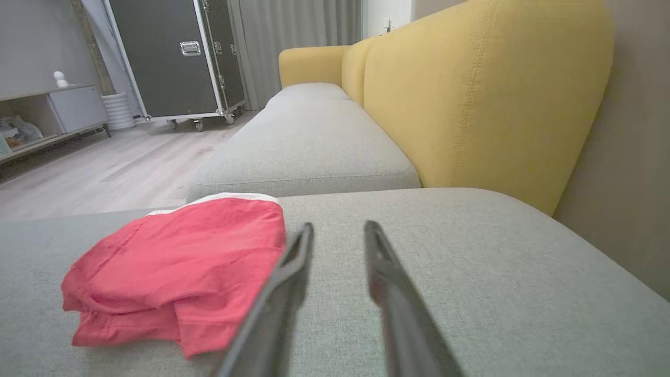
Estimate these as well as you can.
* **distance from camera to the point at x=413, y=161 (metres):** 0.687
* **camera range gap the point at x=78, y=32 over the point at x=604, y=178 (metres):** 1.881
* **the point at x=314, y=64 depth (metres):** 2.413
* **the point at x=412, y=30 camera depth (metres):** 0.749
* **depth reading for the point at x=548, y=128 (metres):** 0.486
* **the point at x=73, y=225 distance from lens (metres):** 0.356
